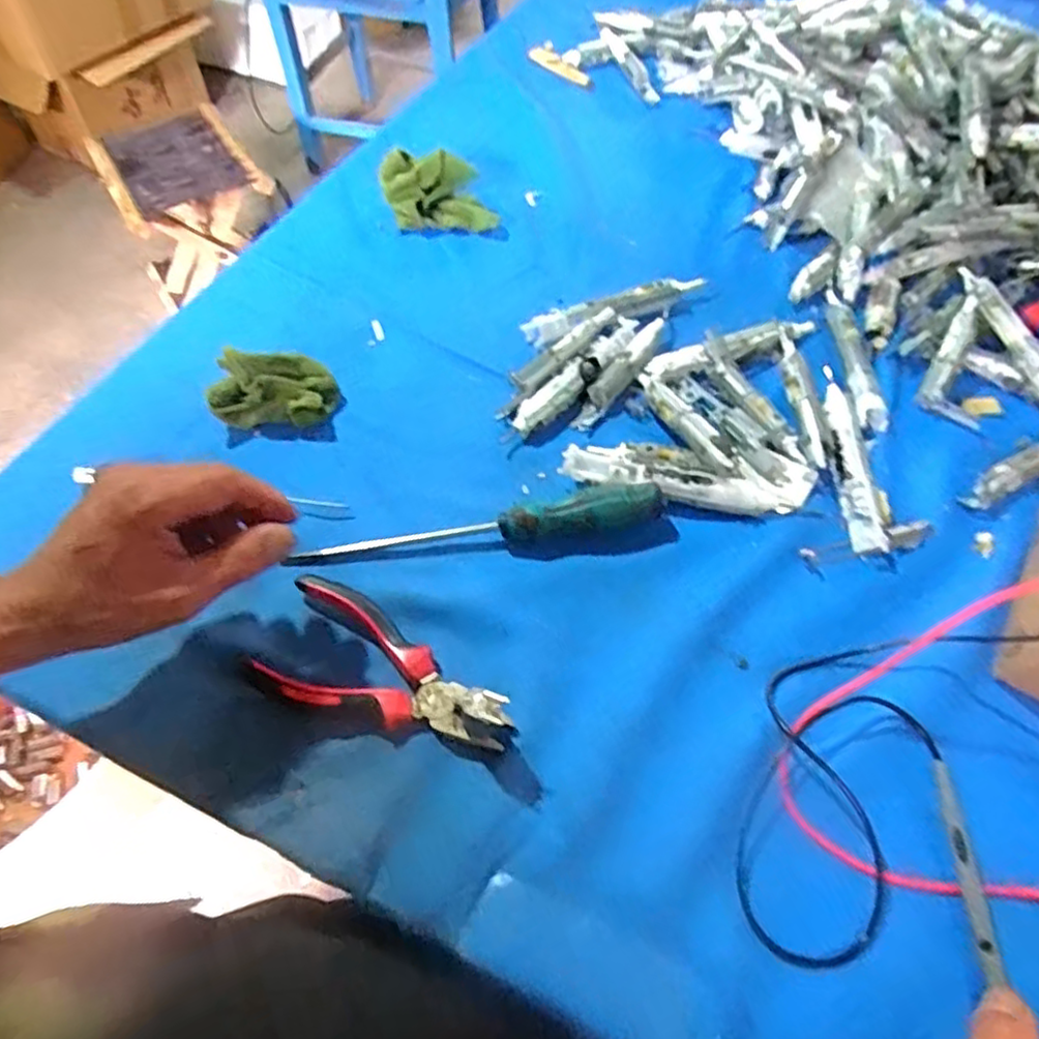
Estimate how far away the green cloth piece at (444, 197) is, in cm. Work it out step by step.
Opposite edges: (393, 214), (497, 214)
True span across the line of sight ≈ 9.8 cm
Apparent span = 497 − 393 = 104 px
Focal length ≈ 700 px
Depth = focal length × true span ÷ apparent span = 700 × 9.8 ÷ 104 = 66.0 cm
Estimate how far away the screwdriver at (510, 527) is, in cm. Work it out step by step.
Opposite edges: (288, 560), (664, 498)
True span across the line of sight ≈ 25.2 cm
Apparent span = √((664 − 288)² + (560 − 498)²) = 381 px
Depth = focal length × true span ÷ apparent span = 700 × 25.2 ÷ 381 = 46.3 cm
